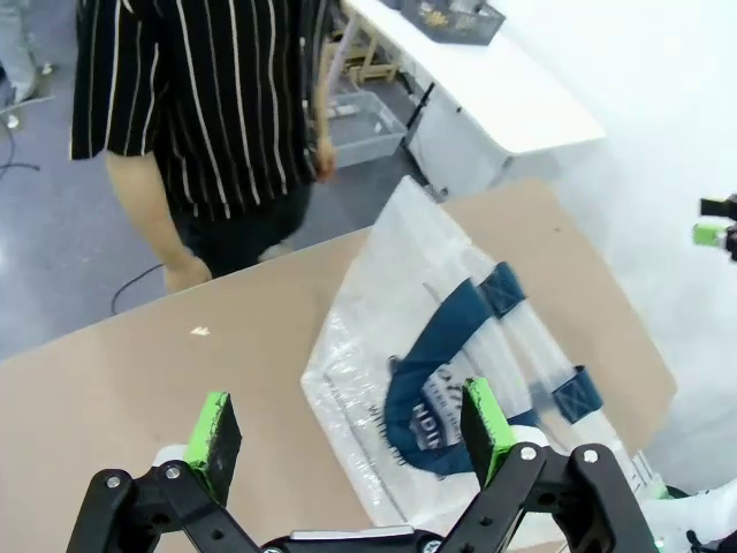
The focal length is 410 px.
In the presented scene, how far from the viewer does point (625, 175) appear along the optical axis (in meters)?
1.13

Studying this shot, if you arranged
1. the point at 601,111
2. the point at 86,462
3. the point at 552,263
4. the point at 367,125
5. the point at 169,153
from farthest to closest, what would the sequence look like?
1. the point at 367,125
2. the point at 601,111
3. the point at 552,263
4. the point at 169,153
5. the point at 86,462

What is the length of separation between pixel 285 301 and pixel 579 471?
1.773 feet

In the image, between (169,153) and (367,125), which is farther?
(367,125)

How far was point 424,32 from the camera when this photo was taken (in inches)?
39.80

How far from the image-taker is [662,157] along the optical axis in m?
1.00

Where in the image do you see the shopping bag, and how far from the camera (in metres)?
(449, 347), 0.388 metres

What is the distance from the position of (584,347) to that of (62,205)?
2.10m

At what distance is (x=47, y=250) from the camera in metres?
1.42

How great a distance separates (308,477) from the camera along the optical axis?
1.588ft

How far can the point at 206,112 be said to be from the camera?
20.54 inches

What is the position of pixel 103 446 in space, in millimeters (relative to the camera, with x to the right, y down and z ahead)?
(-342, 185, 419)

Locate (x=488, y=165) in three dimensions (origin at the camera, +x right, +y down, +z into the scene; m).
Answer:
(0.458, -0.545, 1.603)

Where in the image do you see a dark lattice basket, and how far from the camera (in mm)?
[455, 17], 955 mm

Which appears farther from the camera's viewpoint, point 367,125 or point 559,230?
point 367,125

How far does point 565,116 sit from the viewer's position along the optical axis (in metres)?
1.03

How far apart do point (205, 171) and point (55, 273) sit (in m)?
1.35

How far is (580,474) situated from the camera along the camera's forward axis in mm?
88

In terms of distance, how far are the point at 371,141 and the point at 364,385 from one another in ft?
5.25
